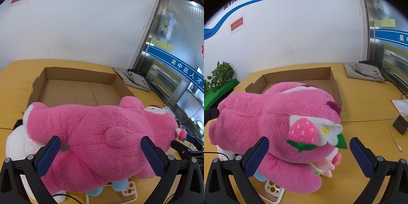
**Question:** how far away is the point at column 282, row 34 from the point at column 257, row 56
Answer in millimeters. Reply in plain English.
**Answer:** About 401 millimeters, straight-line.

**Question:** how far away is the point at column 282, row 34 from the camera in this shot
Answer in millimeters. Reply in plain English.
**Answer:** Around 788 millimeters.

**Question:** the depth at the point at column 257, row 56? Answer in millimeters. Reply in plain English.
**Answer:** 950 millimeters or so.

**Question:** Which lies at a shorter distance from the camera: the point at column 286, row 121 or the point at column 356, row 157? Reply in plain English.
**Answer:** The closer one is the point at column 356, row 157.

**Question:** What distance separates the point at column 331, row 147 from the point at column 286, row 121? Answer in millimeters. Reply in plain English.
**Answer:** Close to 67 millimeters.

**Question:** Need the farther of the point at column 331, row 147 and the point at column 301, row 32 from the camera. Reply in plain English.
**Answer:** The point at column 301, row 32 is further.

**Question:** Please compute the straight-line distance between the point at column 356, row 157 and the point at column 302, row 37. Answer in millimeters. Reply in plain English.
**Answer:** About 1011 millimeters, straight-line.

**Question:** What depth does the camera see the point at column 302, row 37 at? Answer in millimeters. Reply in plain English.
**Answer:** It's 803 millimeters away.

